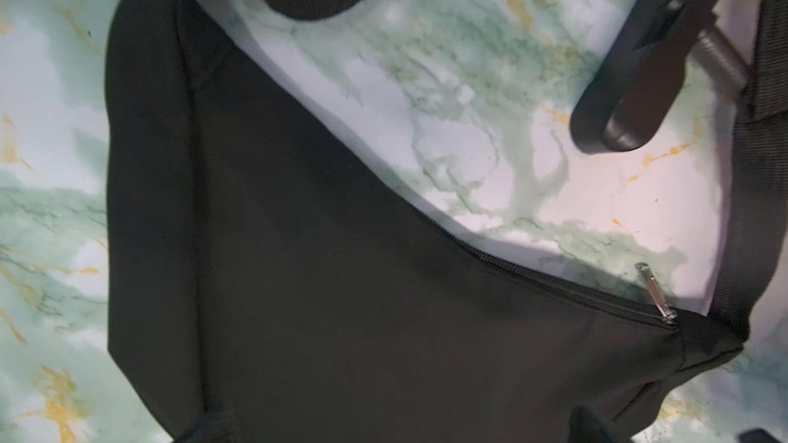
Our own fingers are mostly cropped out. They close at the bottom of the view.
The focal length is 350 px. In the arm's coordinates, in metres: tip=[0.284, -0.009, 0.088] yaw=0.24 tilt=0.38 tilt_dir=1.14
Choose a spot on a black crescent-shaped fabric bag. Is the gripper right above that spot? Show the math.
Black crescent-shaped fabric bag: pixel (365, 311)
Where the gripper would land: (358, 312)
Error right in the picture: about 0.003 m
Error up in the picture: about 0.000 m
Picture right, in the arm's axes = (cos(yaw), sin(yaw)) = (cos(0.24), sin(0.24)) = (0.971, 0.238)
Picture up, in the arm's axes = (-sin(yaw), cos(yaw)) = (-0.238, 0.971)
Move = error right * picture right + error up * picture up = 0.003 * (0.971, 0.238) + 0.000 * (-0.238, 0.971) = (0.003, 0.001) m
Target = tip + move = (0.284, -0.009) + (0.003, 0.001) = (0.287, -0.008) m
Length of the move = sqrt(0.003^2 + 0.001^2) = 0.003 m
Lined up (within 0.02 m)? 0.003 < 0.02, so yes
